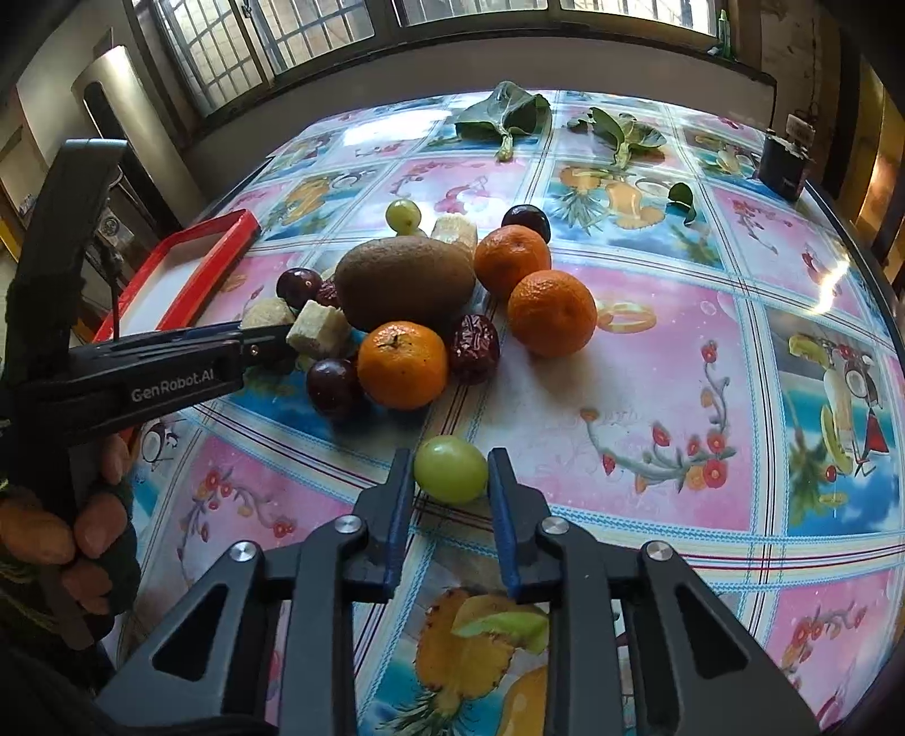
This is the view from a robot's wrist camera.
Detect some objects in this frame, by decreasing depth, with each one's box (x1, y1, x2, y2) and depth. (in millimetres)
green leaf: [455, 81, 549, 161]; 295 mm
red tray: [93, 209, 259, 343]; 279 mm
green leaf: [590, 108, 625, 149]; 248 mm
green leaf: [624, 121, 666, 151]; 248 mm
green leaf: [667, 182, 696, 226]; 184 mm
dark purple grape: [276, 268, 322, 310]; 178 mm
dried red date: [315, 276, 341, 309]; 174 mm
dark purple grape: [501, 204, 551, 243]; 172 mm
dried red date: [449, 314, 500, 385]; 135 mm
dark purple grape: [306, 358, 364, 421]; 135 mm

